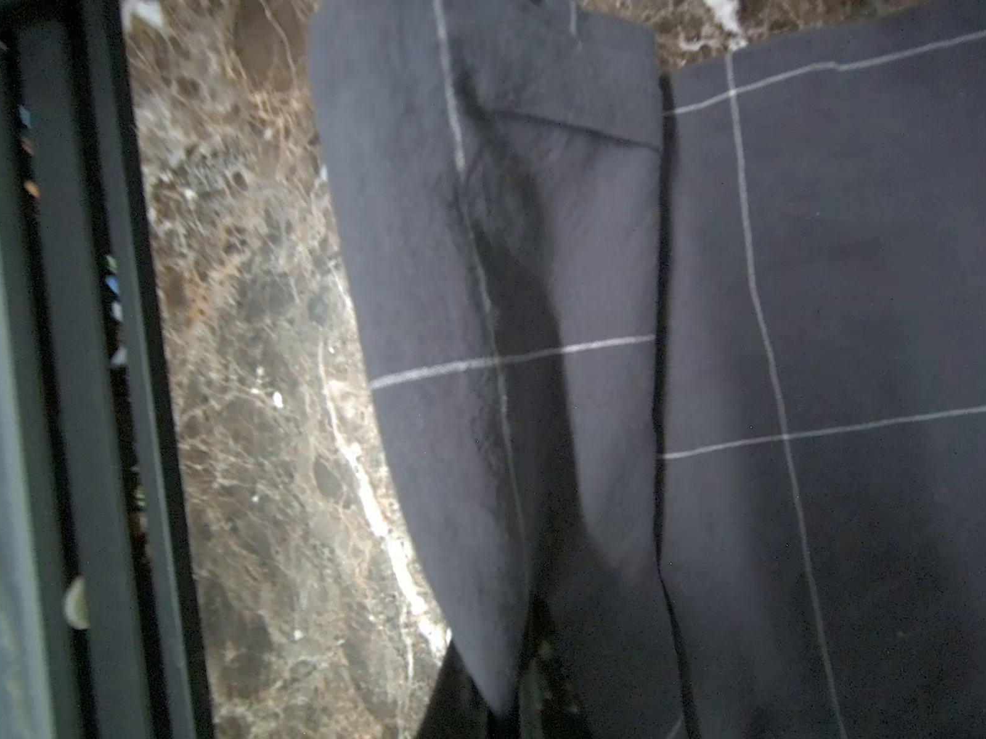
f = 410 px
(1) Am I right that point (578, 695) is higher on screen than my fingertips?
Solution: no
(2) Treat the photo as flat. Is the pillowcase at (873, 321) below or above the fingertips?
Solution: above
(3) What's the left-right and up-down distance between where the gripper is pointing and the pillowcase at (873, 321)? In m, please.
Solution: right by 0.103 and up by 0.050
